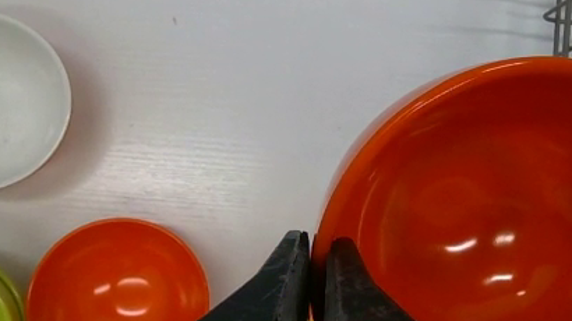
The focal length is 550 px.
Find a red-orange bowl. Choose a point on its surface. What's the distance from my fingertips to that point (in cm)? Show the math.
Where the fingertips would meet: pixel (324, 242), depth: about 14.9 cm
Red-orange bowl: pixel (120, 278), depth: about 37.3 cm
Ahead = object depth - fingertip depth = 37.3 - 14.9 = 22.4 cm
Right of the fingertips: about -14.9 cm
Down from the fingertips: about 5.0 cm
Total distance = sqrt(ahead^2 + right^2 + down^2) = sqrt(22.4^2 + (-14.9)^2 + 5.0^2) = 27.4 cm
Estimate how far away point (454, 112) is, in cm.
15.5
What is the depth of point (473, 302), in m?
0.18
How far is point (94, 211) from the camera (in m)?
0.40
